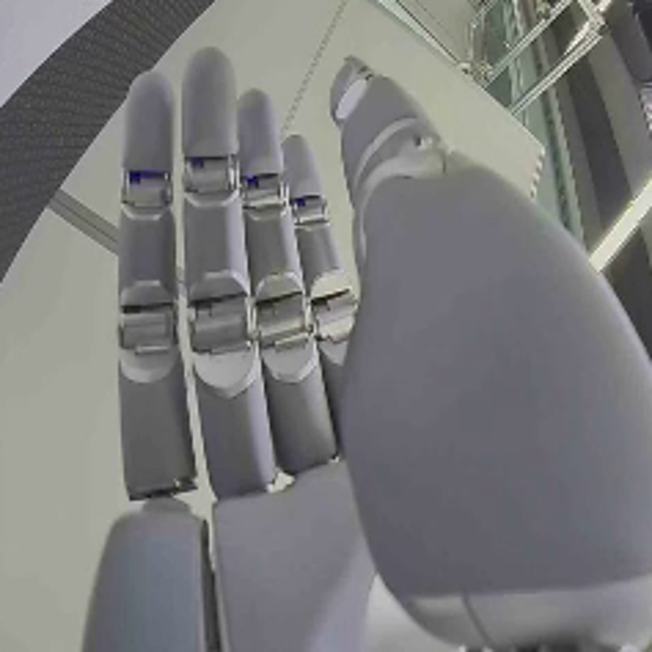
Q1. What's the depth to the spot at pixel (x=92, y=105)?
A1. 32 centimeters

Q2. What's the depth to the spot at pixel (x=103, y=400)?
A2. 81 centimeters

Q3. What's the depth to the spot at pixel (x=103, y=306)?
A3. 79 centimeters

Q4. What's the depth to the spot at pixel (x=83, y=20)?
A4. 22 centimeters

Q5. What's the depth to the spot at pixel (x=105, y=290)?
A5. 79 centimeters

